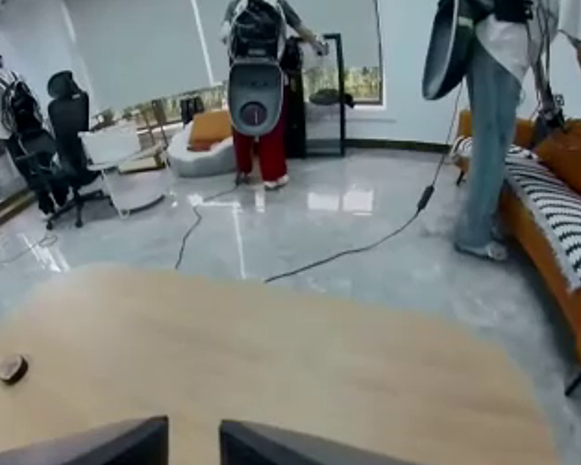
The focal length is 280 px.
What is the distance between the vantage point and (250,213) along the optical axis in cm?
176.9

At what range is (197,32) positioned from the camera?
2769 millimetres

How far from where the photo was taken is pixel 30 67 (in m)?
2.695

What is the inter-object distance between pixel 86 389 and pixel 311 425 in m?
0.311

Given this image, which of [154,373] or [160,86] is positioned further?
[160,86]

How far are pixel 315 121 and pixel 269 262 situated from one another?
78.59 inches

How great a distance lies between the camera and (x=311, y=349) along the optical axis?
1.198 ft

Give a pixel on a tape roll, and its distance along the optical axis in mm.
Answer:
(13, 369), 262 mm

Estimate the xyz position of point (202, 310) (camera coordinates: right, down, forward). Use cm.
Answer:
(-13.9, 12.5, 42.3)

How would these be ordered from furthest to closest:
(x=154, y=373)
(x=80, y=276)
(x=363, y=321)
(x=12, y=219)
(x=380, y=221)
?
1. (x=12, y=219)
2. (x=380, y=221)
3. (x=80, y=276)
4. (x=363, y=321)
5. (x=154, y=373)

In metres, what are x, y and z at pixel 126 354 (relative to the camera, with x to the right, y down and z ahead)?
(-0.236, 0.180, 0.336)

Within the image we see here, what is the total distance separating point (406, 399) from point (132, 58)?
403.8 cm

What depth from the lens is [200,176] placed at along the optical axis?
2.494 metres

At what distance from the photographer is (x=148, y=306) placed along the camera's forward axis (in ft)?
1.401

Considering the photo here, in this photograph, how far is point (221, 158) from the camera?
97.04 inches

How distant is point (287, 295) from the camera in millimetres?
456

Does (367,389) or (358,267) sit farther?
(358,267)

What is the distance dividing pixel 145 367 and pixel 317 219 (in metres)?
1.430
